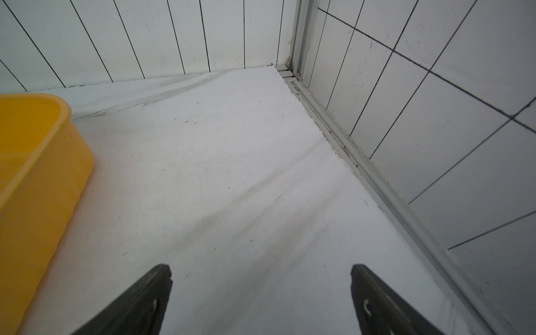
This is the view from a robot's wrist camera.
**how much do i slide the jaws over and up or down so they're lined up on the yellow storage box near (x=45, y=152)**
Left by 17.0 centimetres, up by 3.2 centimetres

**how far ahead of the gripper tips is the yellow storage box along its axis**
Roughly 7.2 centimetres

